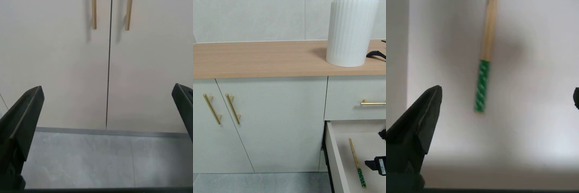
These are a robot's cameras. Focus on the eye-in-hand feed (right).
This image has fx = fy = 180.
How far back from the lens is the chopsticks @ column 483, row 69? About 255 mm
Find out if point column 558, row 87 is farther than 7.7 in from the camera Yes
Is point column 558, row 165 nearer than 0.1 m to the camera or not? No
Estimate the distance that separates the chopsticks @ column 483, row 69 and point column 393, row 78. About 117 mm
